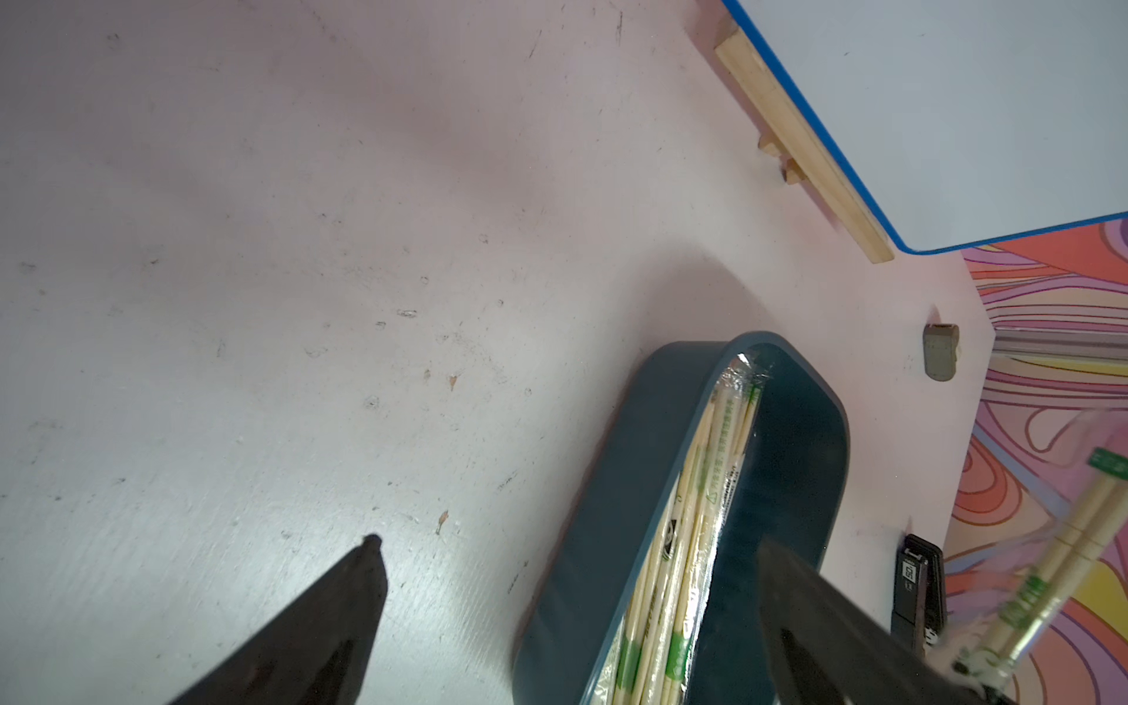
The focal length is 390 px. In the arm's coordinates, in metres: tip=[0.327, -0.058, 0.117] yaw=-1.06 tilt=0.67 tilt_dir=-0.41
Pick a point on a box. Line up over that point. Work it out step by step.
Box: pixel (615, 518)
Spot straight below the gripper: (445, 447)
Offset right in the image ≈ 0.070 m
Offset up in the image ≈ -0.035 m
Image right, in the arm's axes = (cos(yaw), sin(yaw)) = (cos(-1.06), sin(-1.06)) = (0.489, -0.872)
Image up, in the arm's axes = (-sin(yaw), cos(yaw)) = (0.872, 0.489)
Move = offset right × image right + offset up × image up = 0.070 × (0.489, -0.872) + (-0.035) × (0.872, 0.489) = (0.004, -0.078) m
Goal = tip + move = (0.327, -0.058) + (0.004, -0.078) = (0.331, -0.136) m
Length of the move = √(0.004² + (-0.078)²) = 0.078 m
Lined up before moving (within 0.02 m)? 0.078 ≥ 0.02, so no
